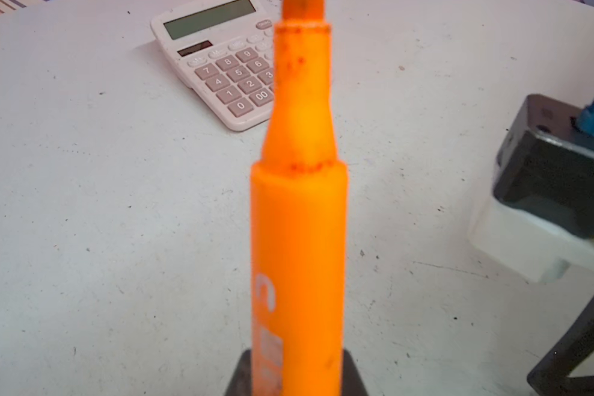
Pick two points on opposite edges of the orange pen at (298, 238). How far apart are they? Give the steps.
True size ≈ 1.3 cm
Opposite edges: (252, 238), (344, 238)
Size in the image = 344 - 252 = 92 px
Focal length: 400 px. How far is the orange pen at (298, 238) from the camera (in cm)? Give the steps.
Distance from the camera = focal length × true size / size in the image = 400 × 1.3 / 92 = 5.7 cm
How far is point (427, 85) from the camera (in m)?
0.39
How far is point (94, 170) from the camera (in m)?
0.29
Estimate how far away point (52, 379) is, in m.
0.20
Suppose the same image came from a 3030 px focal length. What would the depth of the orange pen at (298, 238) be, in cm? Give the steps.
Distance from the camera = focal length × true size / size in the image = 3030 × 1.3 / 92 = 42.8 cm
